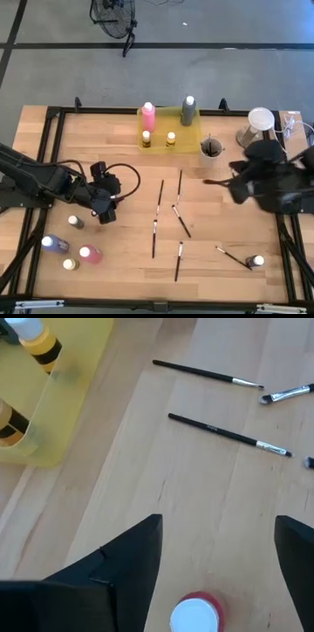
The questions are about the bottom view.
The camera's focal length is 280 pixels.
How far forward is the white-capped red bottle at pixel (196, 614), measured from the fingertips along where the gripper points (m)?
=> Roughly 0.025 m
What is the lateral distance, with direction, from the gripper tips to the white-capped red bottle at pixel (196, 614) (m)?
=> Left 0.007 m
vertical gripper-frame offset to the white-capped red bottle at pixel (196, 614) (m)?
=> Down 0.070 m
